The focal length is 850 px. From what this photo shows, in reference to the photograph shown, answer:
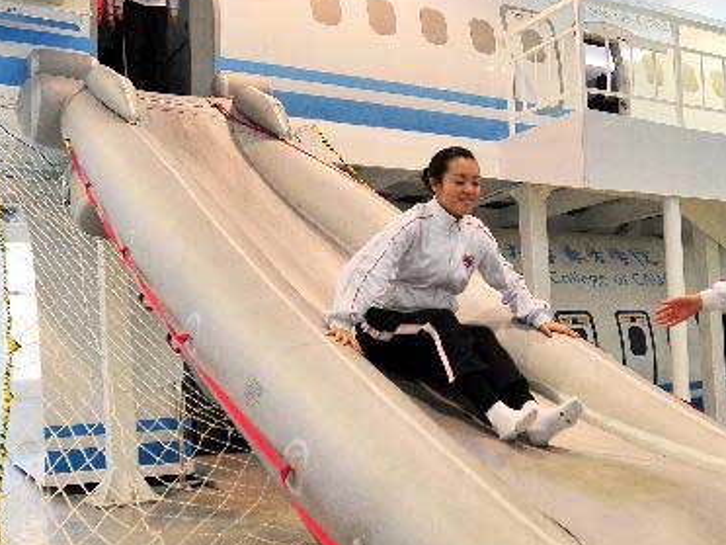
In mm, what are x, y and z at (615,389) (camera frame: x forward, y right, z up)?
(2543, 791, -366)

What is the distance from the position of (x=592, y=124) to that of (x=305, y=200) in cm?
267

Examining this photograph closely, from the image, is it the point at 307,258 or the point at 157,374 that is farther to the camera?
the point at 157,374

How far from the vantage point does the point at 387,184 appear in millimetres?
6580

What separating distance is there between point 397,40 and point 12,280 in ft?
17.3

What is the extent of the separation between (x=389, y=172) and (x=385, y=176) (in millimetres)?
76

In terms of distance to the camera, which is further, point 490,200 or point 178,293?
point 490,200

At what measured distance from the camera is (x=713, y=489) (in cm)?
191

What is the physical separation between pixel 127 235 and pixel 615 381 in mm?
1722

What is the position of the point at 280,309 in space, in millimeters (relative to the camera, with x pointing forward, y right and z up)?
(2502, -231, -116)

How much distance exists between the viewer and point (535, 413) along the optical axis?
2.33 metres

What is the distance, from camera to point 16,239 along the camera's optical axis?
9.01 feet

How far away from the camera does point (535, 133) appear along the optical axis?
5.87 metres

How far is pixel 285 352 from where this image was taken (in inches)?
91.1

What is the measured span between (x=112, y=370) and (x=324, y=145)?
1874mm

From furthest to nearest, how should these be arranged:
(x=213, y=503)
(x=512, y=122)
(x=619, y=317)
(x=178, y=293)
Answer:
(x=619, y=317)
(x=512, y=122)
(x=213, y=503)
(x=178, y=293)

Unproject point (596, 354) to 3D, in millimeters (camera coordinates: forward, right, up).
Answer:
(2730, 779, -275)

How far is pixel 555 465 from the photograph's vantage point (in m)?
2.22

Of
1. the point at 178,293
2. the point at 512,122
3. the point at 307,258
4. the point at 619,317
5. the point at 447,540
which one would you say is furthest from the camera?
the point at 619,317

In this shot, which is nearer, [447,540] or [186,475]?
[447,540]

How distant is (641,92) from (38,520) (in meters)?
6.57

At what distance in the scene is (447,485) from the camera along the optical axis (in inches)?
69.0

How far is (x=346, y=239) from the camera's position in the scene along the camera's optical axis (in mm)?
3650
